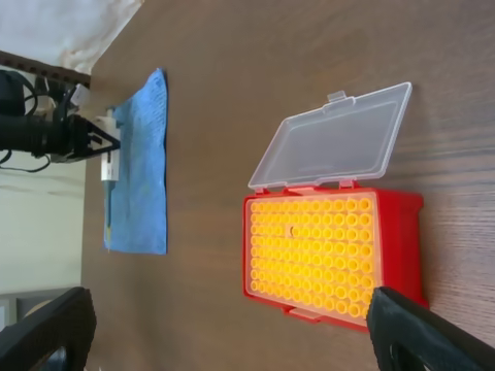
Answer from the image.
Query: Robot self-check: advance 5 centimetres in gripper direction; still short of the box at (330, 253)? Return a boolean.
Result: True
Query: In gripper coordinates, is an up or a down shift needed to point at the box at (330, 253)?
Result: down
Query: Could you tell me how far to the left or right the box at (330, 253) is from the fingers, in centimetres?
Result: right: 6.4
